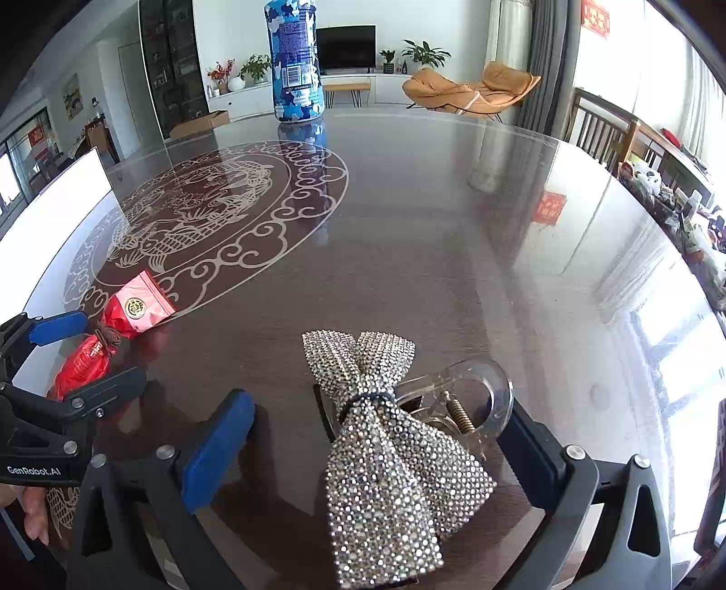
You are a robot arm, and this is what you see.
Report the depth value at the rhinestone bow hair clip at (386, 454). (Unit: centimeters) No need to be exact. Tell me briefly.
Somewhere near 6 cm.
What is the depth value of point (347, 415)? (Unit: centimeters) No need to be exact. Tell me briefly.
Around 7 cm.
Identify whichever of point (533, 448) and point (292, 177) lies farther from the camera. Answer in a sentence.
I think point (292, 177).
